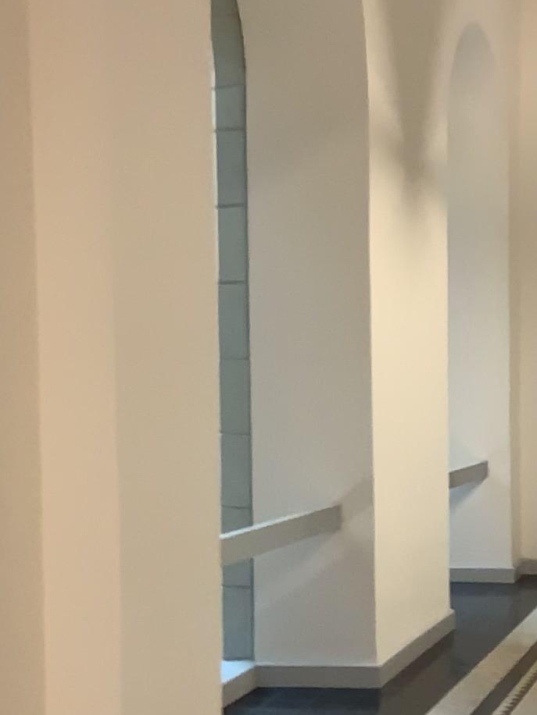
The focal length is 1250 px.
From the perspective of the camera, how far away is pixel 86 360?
3.44 meters

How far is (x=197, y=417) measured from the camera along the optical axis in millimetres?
3839

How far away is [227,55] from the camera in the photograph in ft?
13.3

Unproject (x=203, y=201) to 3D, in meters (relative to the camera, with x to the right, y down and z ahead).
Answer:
(-0.20, -0.48, 3.95)

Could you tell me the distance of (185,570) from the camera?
3751 millimetres

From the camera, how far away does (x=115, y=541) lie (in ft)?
11.2

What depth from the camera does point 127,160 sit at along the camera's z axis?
11.4ft

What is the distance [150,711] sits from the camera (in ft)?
11.5

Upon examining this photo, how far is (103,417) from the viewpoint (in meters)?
3.43

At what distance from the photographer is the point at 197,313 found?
3.83 metres
